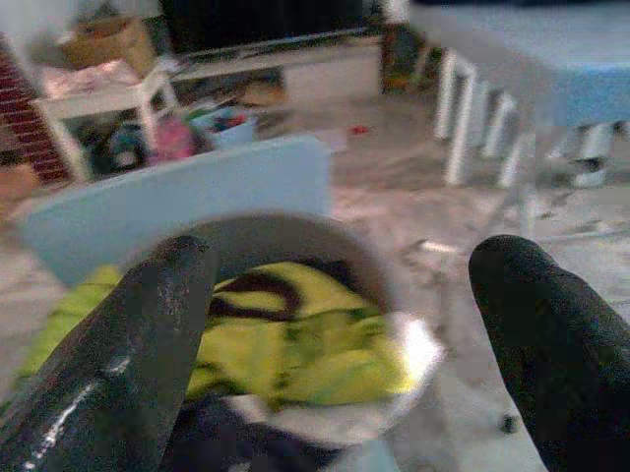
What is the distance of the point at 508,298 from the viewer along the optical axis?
8.3cm

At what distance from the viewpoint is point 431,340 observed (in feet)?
1.07

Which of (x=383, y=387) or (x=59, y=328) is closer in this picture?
(x=383, y=387)

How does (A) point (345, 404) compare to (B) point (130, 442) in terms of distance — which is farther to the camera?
(A) point (345, 404)

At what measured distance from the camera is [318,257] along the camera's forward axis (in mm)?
481

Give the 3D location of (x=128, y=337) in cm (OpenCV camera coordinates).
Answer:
(-3.0, 1.6, 6.1)

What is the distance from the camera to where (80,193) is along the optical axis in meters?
0.47

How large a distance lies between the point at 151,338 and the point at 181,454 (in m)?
0.21

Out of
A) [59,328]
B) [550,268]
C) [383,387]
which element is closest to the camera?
[550,268]

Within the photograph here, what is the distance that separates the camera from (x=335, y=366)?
28.7 centimetres

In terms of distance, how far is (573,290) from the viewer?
70 mm

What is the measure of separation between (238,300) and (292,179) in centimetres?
19.4

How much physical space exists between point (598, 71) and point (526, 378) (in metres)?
0.32

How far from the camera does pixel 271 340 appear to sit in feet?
1.17

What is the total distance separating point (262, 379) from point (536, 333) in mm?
276

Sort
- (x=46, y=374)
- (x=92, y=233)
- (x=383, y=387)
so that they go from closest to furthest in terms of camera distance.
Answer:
(x=46, y=374)
(x=383, y=387)
(x=92, y=233)

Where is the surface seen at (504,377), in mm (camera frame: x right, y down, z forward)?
(40, 31, 86)

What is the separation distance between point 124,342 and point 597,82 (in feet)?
1.20

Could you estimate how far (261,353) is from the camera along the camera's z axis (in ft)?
1.11

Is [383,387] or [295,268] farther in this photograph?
[295,268]

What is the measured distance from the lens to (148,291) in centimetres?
7.0

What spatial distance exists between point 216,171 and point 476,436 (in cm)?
75.5

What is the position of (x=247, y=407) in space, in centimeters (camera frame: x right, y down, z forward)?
(-5.0, 12.0, 27.6)
